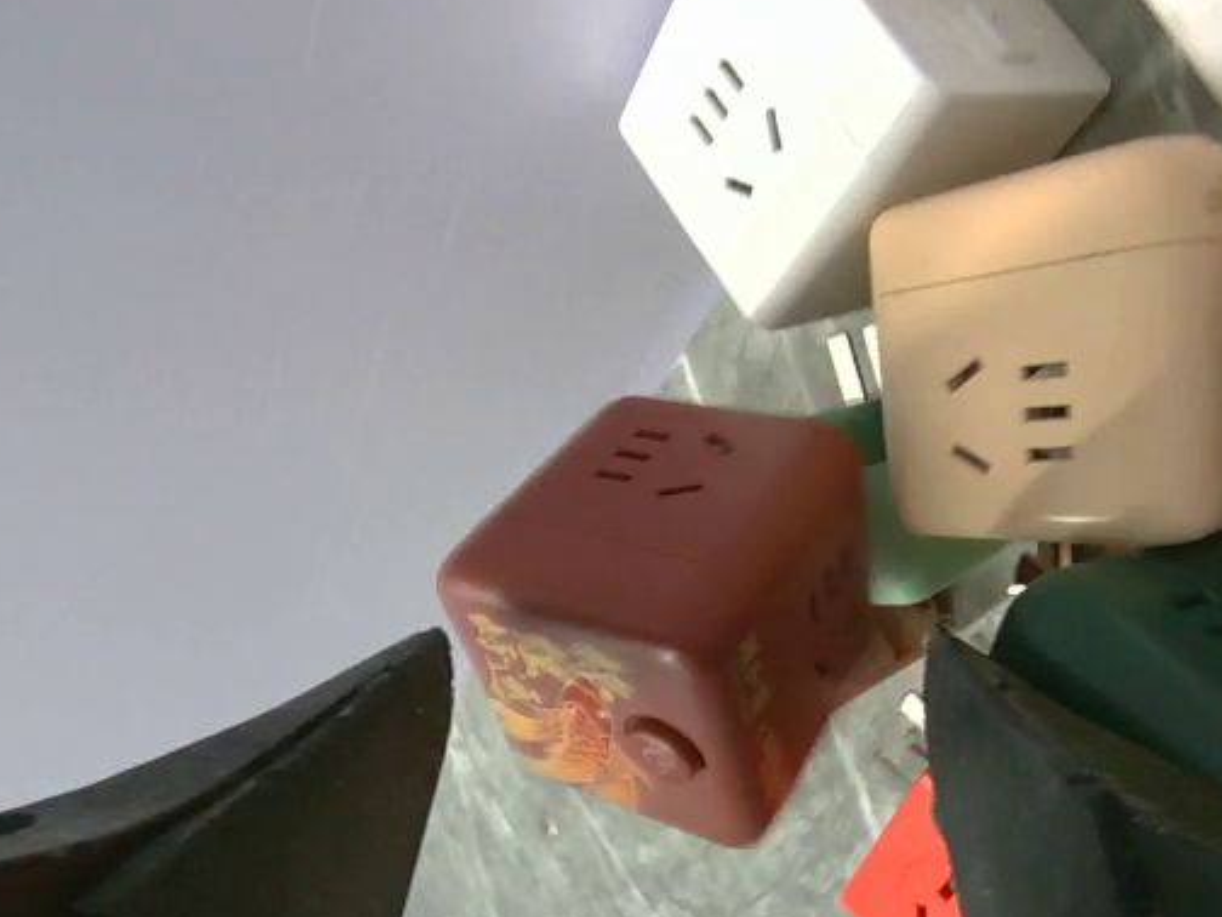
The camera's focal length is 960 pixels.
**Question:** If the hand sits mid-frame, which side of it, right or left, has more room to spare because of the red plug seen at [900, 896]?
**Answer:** Left.

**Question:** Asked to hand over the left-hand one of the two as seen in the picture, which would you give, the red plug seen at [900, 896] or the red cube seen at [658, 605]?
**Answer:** The red cube.

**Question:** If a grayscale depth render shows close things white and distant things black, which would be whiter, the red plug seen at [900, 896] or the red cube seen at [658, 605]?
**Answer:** The red cube.

